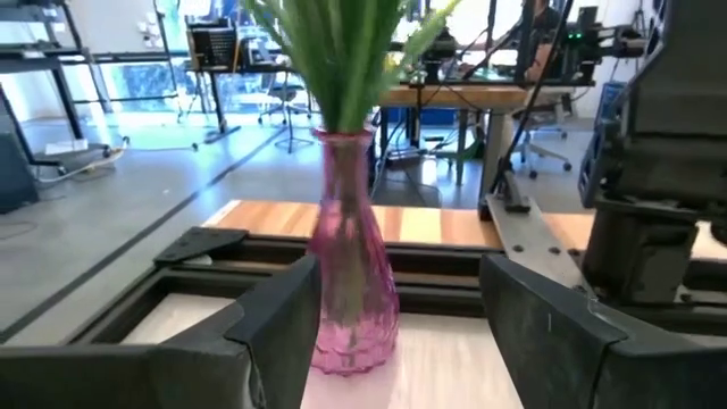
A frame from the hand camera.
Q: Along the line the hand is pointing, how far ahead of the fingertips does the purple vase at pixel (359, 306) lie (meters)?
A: 0.067 m.
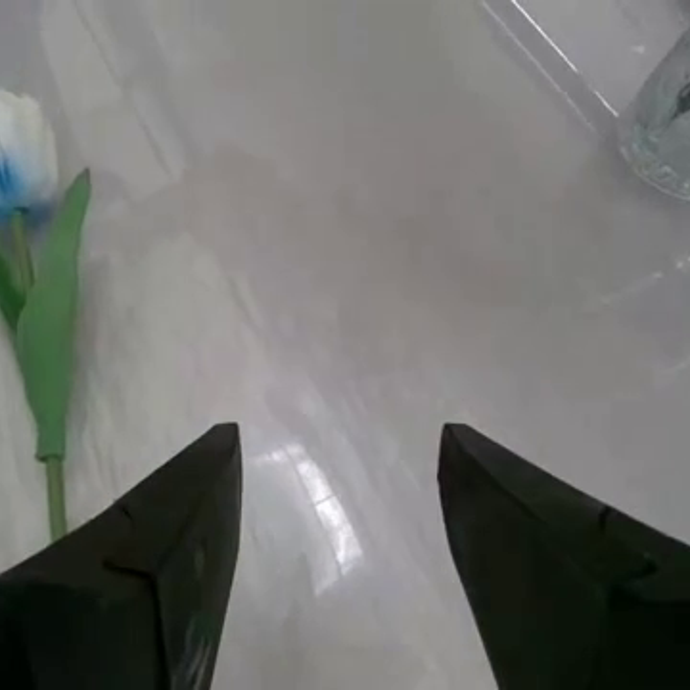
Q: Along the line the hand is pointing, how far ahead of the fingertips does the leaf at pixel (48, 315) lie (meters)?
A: 0.100 m.
